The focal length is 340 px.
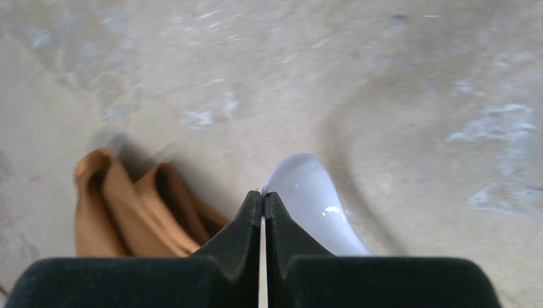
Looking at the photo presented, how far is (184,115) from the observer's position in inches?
8.36

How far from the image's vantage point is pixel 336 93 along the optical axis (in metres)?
0.17

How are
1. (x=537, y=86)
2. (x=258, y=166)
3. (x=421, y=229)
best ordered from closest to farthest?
(x=537, y=86), (x=421, y=229), (x=258, y=166)

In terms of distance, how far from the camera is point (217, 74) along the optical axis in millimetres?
191

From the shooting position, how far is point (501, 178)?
0.16 m

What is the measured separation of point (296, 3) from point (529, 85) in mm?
106

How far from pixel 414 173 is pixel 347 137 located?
1.54 inches

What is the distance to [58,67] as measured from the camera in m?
0.23

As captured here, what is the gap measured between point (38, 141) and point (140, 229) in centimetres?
13.1

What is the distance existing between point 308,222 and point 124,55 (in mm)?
152

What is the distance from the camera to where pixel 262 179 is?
0.690ft

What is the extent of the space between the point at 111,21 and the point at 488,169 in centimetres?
22.3

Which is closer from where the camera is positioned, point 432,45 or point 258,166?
point 432,45

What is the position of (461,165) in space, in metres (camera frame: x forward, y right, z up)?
(0.163, 0.093, -0.006)

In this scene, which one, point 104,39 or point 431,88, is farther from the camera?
point 104,39

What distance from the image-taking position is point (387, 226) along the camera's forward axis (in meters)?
0.19

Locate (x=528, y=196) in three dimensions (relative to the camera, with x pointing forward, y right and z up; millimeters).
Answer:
(158, 122, -20)

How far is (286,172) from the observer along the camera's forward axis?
18.0 centimetres

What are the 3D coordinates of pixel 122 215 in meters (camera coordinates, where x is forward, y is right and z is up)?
(0.240, -0.109, -0.045)

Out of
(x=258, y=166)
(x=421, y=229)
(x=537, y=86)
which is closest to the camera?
(x=537, y=86)

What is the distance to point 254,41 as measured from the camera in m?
0.17

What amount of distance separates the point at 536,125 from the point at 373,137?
68 mm

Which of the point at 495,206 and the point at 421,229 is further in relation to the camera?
the point at 421,229
